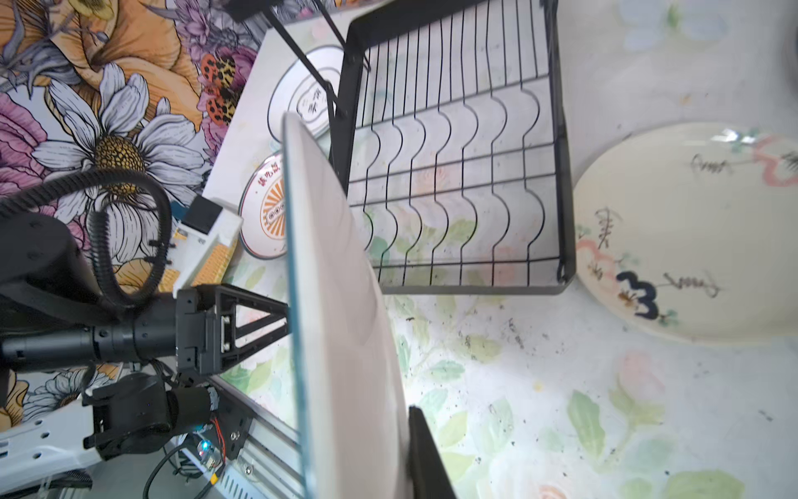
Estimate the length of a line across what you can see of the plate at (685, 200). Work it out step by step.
Real size ≈ 19.9 cm
Opposite edges: (686, 124), (686, 339)
Size in the image = 339 - 124 = 215 px
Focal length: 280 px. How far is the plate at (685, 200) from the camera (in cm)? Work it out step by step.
Depth = focal length * real size / size in the image = 280 * 19.9 / 215 = 25.9 cm
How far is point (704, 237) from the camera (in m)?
0.26
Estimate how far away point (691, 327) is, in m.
0.25
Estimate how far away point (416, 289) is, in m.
0.36
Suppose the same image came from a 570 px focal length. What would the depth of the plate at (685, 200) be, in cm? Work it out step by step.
Depth = focal length * real size / size in the image = 570 * 19.9 / 215 = 52.8 cm
